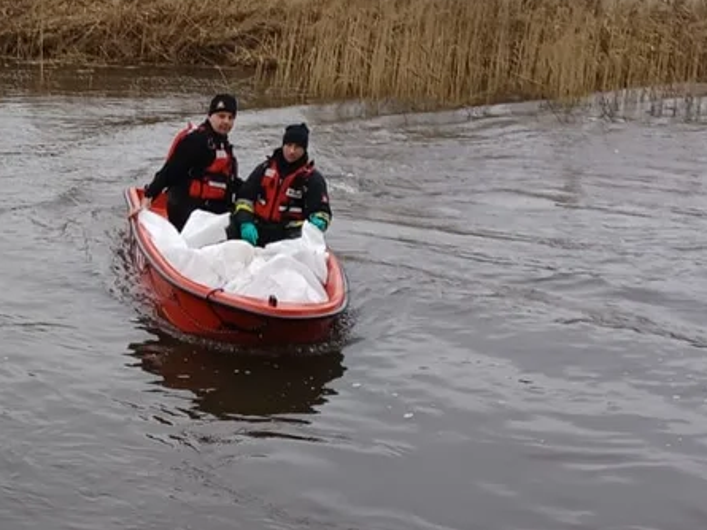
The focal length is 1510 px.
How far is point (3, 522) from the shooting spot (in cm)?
603

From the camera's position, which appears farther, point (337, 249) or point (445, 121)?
point (445, 121)

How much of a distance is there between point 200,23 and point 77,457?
56.7ft

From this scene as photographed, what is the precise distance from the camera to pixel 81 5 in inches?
902

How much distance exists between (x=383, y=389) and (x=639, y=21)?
13.5 metres

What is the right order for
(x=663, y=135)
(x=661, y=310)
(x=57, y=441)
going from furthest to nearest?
1. (x=663, y=135)
2. (x=661, y=310)
3. (x=57, y=441)

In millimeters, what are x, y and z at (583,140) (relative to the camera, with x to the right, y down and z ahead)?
(2543, -1400, 17639)

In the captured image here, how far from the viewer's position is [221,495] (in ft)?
21.7

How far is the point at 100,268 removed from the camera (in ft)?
34.4

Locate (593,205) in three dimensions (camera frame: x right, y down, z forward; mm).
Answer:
(2101, -528, 13987)

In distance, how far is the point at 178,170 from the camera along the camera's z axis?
1042cm

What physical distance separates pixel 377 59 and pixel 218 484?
12777 millimetres

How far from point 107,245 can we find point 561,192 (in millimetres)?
5013

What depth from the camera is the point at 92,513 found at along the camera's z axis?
20.5ft

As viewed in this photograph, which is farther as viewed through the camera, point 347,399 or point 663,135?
point 663,135

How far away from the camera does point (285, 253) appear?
8705mm

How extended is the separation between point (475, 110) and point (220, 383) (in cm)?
1146

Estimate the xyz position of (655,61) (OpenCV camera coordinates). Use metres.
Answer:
(3.91, -2.69, 20.83)

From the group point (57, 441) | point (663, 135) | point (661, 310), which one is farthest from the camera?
point (663, 135)

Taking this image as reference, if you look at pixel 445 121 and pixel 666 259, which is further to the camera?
pixel 445 121

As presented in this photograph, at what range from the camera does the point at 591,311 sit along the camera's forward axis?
405 inches

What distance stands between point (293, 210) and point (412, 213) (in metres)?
3.67

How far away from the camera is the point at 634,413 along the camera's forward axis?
27.1 ft
